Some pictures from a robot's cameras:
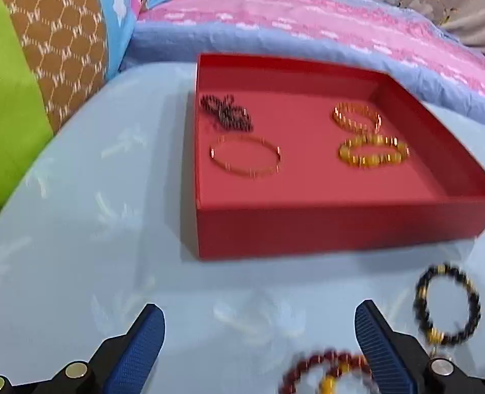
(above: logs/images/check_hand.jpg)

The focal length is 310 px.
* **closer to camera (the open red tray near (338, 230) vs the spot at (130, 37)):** the open red tray near (338, 230)
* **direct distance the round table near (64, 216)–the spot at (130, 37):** 36.0 cm
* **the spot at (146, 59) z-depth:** 46.8 cm
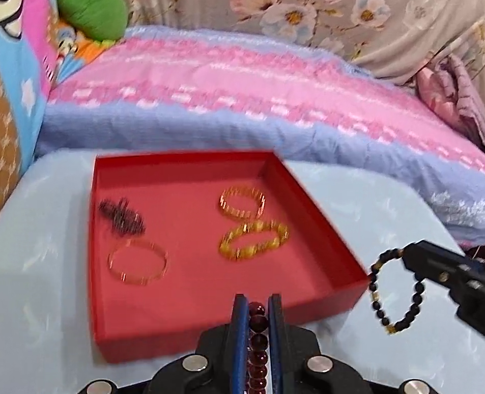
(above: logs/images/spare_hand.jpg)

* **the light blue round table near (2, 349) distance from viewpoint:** 18.7 cm
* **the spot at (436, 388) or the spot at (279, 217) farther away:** the spot at (279, 217)
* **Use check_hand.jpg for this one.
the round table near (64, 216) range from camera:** 20.3 cm
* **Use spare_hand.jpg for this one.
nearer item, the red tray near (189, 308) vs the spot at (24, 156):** the red tray near (189, 308)
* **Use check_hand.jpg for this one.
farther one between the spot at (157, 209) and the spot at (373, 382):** the spot at (157, 209)
